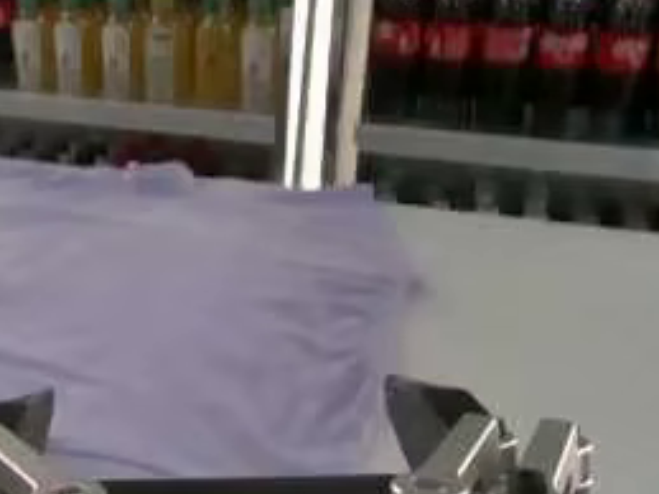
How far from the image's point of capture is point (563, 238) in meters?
0.520

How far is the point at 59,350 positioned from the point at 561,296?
25.7 cm

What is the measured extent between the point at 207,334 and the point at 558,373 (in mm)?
161

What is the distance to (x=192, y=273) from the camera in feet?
1.485

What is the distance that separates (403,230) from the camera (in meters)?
0.513

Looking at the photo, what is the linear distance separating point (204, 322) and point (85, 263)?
0.088 meters

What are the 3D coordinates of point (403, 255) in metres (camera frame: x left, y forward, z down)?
(-0.039, 0.487, 0.005)

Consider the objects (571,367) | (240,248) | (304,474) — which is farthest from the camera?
(240,248)

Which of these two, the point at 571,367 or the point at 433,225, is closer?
the point at 571,367

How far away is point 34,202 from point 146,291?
0.424 feet

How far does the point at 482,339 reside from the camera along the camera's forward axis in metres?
0.420

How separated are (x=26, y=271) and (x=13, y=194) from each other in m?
0.096

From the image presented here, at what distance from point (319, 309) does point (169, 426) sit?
0.114 m

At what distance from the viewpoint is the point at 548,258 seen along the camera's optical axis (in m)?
0.496

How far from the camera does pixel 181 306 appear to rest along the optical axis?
424 millimetres

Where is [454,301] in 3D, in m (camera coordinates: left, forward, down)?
(-0.062, 0.448, 0.028)

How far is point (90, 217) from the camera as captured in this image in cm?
50.1

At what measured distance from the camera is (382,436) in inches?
14.02

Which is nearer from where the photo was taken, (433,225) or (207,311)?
(207,311)

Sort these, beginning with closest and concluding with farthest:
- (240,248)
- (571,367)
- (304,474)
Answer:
(304,474)
(571,367)
(240,248)

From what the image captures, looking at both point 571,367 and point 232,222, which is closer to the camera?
point 571,367

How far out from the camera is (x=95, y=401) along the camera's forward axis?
355 millimetres

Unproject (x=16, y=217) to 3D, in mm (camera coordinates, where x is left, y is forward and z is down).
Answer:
(191, 493, -18)
